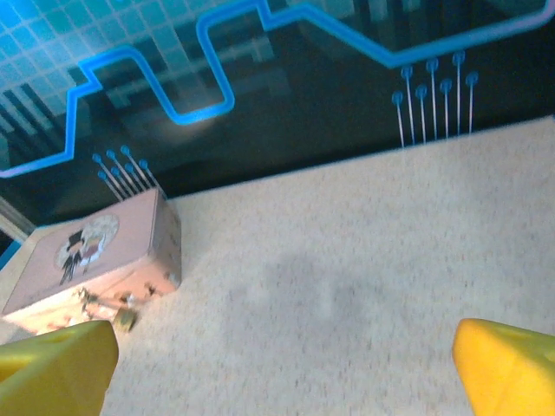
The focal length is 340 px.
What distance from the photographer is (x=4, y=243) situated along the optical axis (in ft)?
2.74

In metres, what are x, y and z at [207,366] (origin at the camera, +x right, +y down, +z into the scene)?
(-0.087, 0.191, 0.416)

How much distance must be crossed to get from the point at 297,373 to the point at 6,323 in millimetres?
566

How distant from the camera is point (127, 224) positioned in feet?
1.79

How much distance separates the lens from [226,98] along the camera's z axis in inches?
22.90

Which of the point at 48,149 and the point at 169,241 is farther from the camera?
the point at 48,149

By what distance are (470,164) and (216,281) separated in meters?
0.42

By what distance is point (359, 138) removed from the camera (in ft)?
2.00

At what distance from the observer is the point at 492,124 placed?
0.56m

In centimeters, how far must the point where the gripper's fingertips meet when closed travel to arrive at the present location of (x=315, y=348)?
32.0

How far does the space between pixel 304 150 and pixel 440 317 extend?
1.242 feet

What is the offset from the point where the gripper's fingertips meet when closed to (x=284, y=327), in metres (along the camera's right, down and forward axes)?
(0.006, 0.108, 0.326)

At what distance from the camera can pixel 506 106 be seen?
53.9 centimetres

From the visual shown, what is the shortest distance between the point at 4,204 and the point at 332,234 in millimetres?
806

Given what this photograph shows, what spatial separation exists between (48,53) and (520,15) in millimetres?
715

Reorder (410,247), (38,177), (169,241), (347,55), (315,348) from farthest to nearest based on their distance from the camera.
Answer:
(38,177) > (169,241) > (347,55) > (410,247) > (315,348)

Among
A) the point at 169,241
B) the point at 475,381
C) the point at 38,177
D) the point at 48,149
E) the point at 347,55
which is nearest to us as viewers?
the point at 475,381

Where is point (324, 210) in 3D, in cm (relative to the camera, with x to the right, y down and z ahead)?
(7.4, -0.2, 54.5)

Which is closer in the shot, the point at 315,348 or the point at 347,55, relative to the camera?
the point at 315,348

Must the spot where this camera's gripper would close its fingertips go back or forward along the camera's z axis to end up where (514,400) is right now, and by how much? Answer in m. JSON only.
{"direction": "back", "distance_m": 0.022}

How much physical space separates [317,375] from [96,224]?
0.45 m

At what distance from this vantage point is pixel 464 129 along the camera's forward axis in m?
0.57

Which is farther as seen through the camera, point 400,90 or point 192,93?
point 192,93

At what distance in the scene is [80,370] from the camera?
80mm

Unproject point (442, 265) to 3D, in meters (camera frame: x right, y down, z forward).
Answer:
(0.197, 0.065, 0.407)

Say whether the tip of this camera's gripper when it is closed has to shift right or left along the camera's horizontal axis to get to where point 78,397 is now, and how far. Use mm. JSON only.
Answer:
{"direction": "left", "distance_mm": 49}

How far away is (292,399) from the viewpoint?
0.36 m
